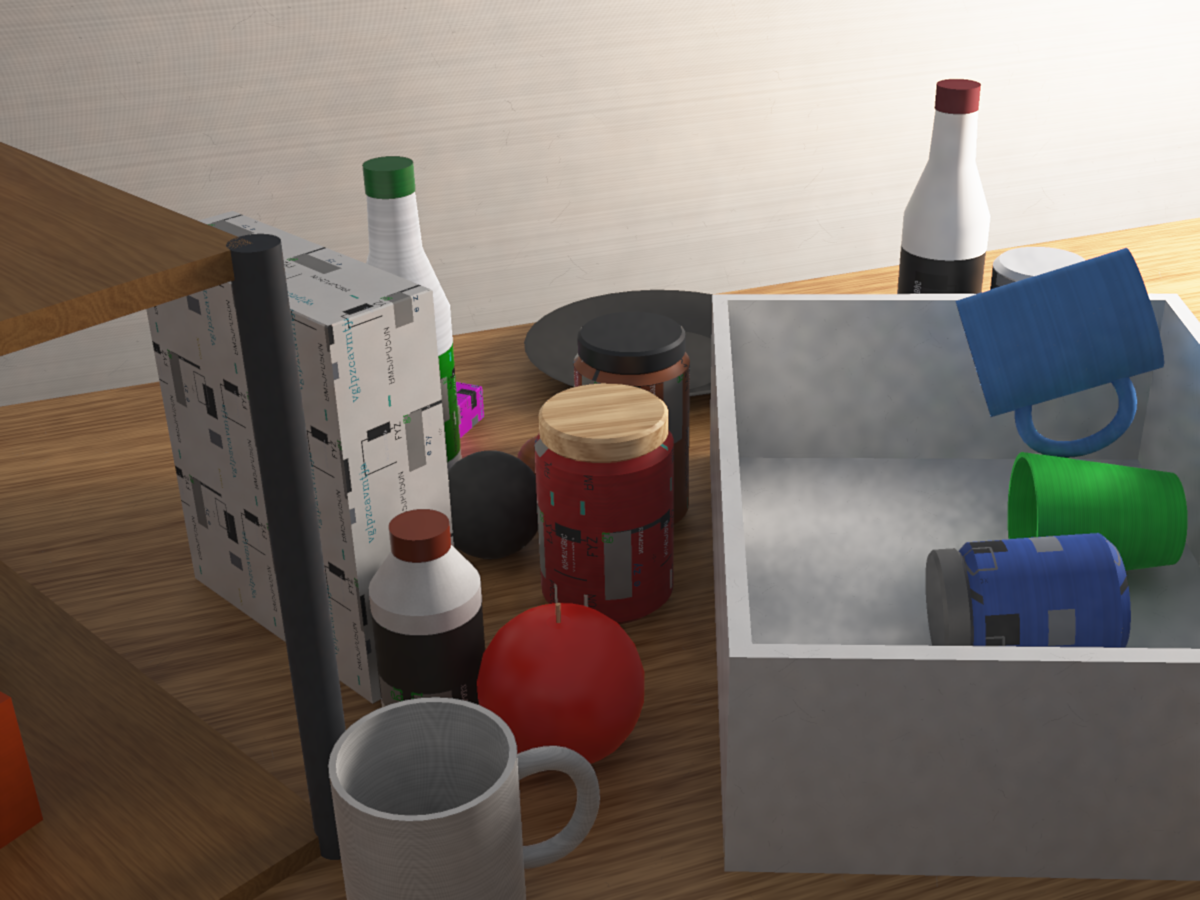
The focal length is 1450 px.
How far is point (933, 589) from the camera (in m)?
0.780
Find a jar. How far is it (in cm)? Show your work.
Pixel: (606, 500)
Endpoints: (537, 504), (673, 504)
Span in pixels = 673 - 537 = 136 px
Actual span: about 7.6 cm
Depth = focal length * actual span / span in pixels = 1450 * 7.6 / 136 = 81.0 cm
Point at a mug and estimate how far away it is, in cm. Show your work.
Pixel: (1064, 343)
Endpoints: (982, 389), (1159, 334)
Span in pixels = sqrt((1159 - 982)^2 + (389 - 334)^2) = 185 px
Actual span: about 10.1 cm
Depth = focal length * actual span / span in pixels = 1450 * 10.1 / 185 = 79.2 cm
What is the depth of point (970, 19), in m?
1.396
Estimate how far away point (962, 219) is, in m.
1.007
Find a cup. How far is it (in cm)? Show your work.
Pixel: (1100, 506)
Endpoints: (1008, 502), (1186, 526)
Span in pixels = sqrt((1186 - 1008)^2 + (526 - 502)^2) = 180 px
Actual span: about 10.5 cm
Depth = focal length * actual span / span in pixels = 1450 * 10.5 / 180 = 84.6 cm
